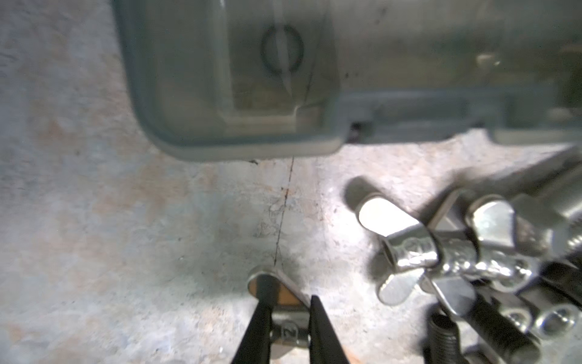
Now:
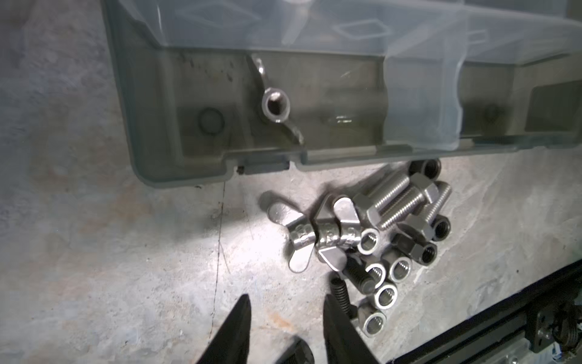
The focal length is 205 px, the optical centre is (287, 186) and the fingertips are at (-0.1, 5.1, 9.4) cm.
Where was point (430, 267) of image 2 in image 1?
out of view
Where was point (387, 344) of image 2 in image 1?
out of view
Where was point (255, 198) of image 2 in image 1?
[337, 187]
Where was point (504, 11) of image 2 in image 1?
out of view
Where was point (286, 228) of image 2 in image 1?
[378, 238]
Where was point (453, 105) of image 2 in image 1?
out of view
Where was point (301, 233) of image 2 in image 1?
[413, 251]
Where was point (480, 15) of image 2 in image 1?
out of view
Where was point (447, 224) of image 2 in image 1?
out of view
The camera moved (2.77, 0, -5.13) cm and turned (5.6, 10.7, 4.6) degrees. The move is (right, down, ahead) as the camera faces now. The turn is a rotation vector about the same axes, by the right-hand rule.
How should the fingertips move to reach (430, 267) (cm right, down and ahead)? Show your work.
Same point in image 1: out of view, so can't triangulate
Depth by eye ≈ 20.3 cm
Right of the camera ≈ 14.3 cm
Down from the camera ≈ 7.5 cm
Offset = (right, down, depth) - fingertips = (14.3, 7.5, 20.3) - (-0.1, 5.1, 9.4) = (14.4, 2.4, 10.9) cm
Between the fingers? no
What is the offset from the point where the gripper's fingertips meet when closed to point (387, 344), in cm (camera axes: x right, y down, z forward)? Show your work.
Same point in image 1: out of view, so can't triangulate
Depth by eye ≈ 20.6 cm
Right of the camera ≈ 10.1 cm
Down from the camera ≈ 14.9 cm
Offset = (right, down, depth) - fingertips = (10.1, 14.9, 20.6) - (-0.1, 5.1, 9.4) = (10.2, 9.8, 11.2) cm
Between the fingers? no
